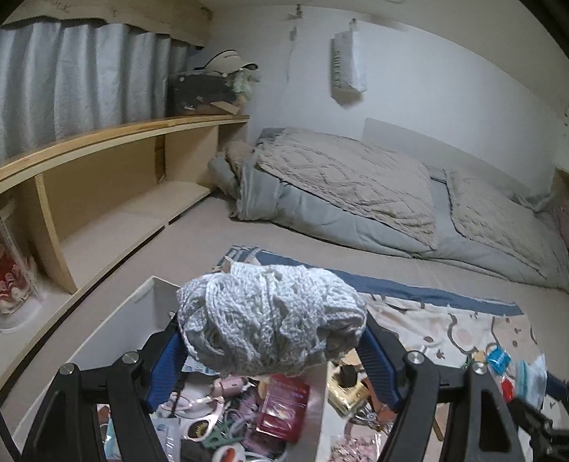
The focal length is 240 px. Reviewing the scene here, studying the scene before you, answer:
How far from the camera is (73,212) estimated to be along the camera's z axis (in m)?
0.502

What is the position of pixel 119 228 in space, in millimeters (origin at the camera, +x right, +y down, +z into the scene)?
(-462, -14, 570)

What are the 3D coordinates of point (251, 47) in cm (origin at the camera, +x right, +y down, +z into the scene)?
(-14.7, -91.1, 94.1)

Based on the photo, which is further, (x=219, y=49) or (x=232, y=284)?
(x=219, y=49)

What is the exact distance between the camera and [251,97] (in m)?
1.064

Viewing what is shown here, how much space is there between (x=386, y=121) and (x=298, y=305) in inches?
45.96

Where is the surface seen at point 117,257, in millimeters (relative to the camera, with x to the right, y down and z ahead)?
(-383, 57, 462)

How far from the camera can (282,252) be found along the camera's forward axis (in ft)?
2.189

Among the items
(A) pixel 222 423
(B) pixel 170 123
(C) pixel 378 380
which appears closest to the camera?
(C) pixel 378 380

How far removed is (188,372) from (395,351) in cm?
30.7

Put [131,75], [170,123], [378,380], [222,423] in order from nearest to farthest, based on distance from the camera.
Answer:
[378,380], [222,423], [170,123], [131,75]

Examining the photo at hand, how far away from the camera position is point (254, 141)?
1.163m

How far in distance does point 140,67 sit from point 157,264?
77.0 centimetres

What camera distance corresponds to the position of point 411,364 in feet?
0.205

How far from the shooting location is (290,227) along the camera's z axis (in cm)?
78.7

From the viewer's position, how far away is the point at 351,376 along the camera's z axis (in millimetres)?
307

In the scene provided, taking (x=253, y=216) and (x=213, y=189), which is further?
(x=213, y=189)

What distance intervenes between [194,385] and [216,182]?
71.5 centimetres

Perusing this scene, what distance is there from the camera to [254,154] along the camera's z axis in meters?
0.798

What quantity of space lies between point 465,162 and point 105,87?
1.569 m

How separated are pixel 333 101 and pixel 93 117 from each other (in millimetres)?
983

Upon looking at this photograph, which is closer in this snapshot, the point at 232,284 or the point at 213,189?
the point at 232,284

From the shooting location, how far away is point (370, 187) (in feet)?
2.636
